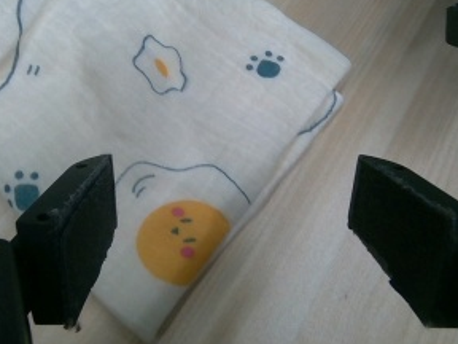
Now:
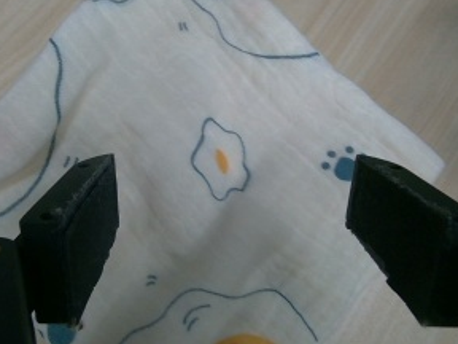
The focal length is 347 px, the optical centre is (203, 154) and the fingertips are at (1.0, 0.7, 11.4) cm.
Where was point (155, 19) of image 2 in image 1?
out of view
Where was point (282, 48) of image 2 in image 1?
out of view
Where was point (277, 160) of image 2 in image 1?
[209, 65]
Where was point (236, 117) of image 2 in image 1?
[172, 35]
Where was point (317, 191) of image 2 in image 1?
[244, 87]
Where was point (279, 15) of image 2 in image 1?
out of view
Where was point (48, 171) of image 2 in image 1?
[14, 76]
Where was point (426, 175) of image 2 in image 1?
[336, 71]
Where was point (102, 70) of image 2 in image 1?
out of view
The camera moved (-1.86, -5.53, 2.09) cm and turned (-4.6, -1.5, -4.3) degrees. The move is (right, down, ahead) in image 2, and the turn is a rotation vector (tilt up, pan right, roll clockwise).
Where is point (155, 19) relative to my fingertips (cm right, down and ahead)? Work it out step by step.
Same point in image 1: out of view, so can't triangulate
Depth ≈ 14.6 cm
Right of the camera = (x − centre x) × depth / focal length = (155 − 203) × 14.6 / 347 = -2.0 cm
Down from the camera = (y − centre y) × depth / focal length = (19 − 154) × 14.6 / 347 = -5.7 cm
From the fingertips = (right, down, depth) − fingertips = (-2.0, -5.7, 14.6) − (1.0, 0.7, 11.4) = (-3.0, -6.4, 3.2) cm
Between the fingers? no
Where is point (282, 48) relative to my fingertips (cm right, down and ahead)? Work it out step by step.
Same point in image 1: out of view, so can't triangulate
Depth ≈ 14.3 cm
Right of the camera = (x − centre x) × depth / focal length = (282 − 203) × 14.3 / 347 = 3.3 cm
Down from the camera = (y − centre y) × depth / focal length = (48 − 154) × 14.3 / 347 = -4.4 cm
From the fingertips = (right, down, depth) − fingertips = (3.3, -4.4, 14.3) − (1.0, 0.7, 11.4) = (2.3, -5.1, 2.9) cm
Between the fingers? no
